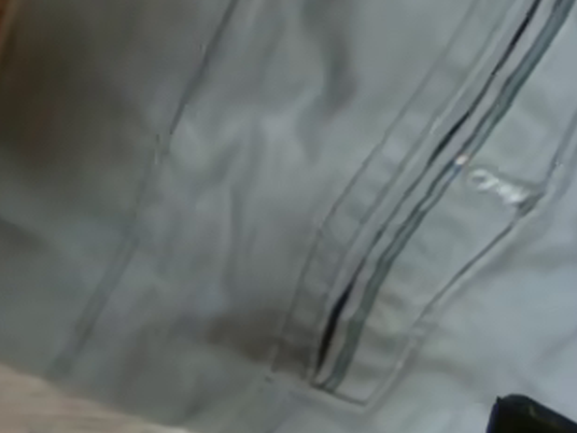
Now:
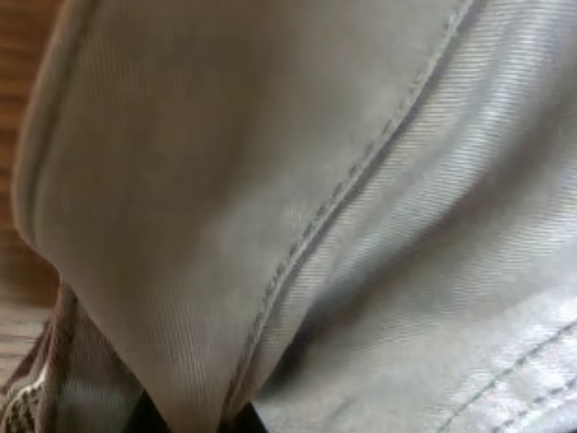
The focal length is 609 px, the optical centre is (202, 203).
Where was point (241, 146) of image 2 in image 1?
[110, 34]
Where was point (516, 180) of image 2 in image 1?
[270, 52]
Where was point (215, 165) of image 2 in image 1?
[96, 46]
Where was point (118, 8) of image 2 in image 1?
out of view
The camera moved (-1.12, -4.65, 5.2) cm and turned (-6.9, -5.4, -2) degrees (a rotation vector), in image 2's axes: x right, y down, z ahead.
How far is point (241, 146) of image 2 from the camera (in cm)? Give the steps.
Same point in image 1: (110, 34)
Lens distortion: small
With the camera's turn undone = (110, 34) rotated by (6.9, 5.4, 2) degrees = (173, -48)
Parallax in y = -48 - 146 = -194 px
Pixels from centre = -48 - 203 = -251 px
Depth = (focal length * move down - pixels from centre * move ahead) / parallax = (609 * (-4.65) - (-251) * 5.2) / (-194) = (-2831.85 - (-1305.2)) / (-194) = -1526.65 / (-194) = 7.9 cm
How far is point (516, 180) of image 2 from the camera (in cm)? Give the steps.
Same point in image 1: (270, 52)
Lens distortion: small
With the camera's turn undone = (270, 52) rotated by (6.9, 5.4, 2) degrees = (340, -28)
Parallax in y = -28 - 180 = -208 px
Pixels from centre = -28 - 203 = -231 px
Depth = (focal length * move down - pixels from centre * move ahead) / parallax = (609 * (-4.65) - (-231) * 5.2) / (-208) = (-2831.85 - (-1201.2)) / (-208) = -1630.65 / (-208) = 7.8 cm
